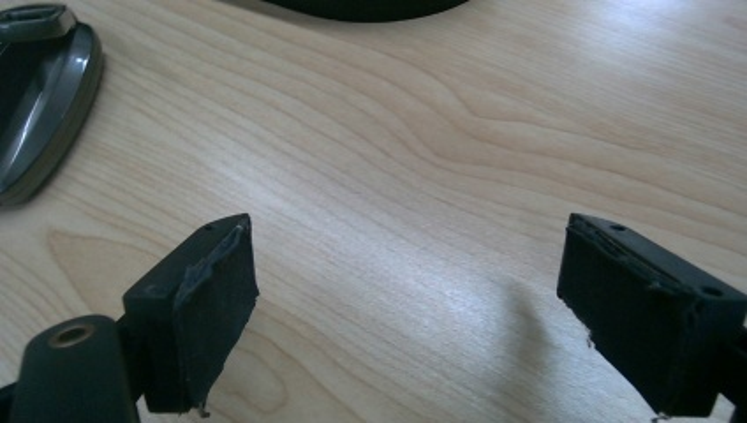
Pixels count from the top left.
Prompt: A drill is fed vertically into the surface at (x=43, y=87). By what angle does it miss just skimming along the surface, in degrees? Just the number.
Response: 74

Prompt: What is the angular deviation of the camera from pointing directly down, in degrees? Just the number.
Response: 28

